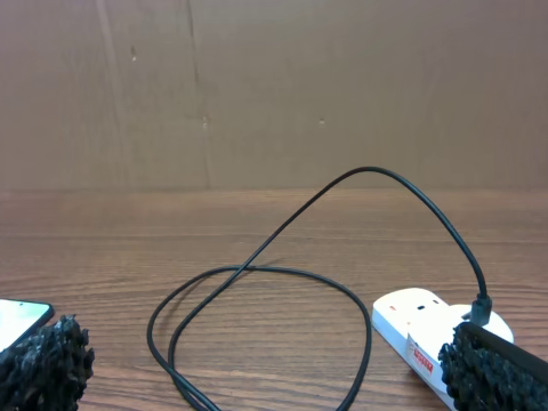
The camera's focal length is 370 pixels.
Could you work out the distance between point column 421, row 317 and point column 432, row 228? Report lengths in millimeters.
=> 211 mm
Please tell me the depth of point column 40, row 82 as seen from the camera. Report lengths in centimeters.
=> 59.9 cm
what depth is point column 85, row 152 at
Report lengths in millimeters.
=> 646 mm
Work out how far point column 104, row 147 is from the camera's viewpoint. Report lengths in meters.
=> 0.639 m
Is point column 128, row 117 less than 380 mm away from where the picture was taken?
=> No
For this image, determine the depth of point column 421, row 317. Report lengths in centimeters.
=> 31.3 cm
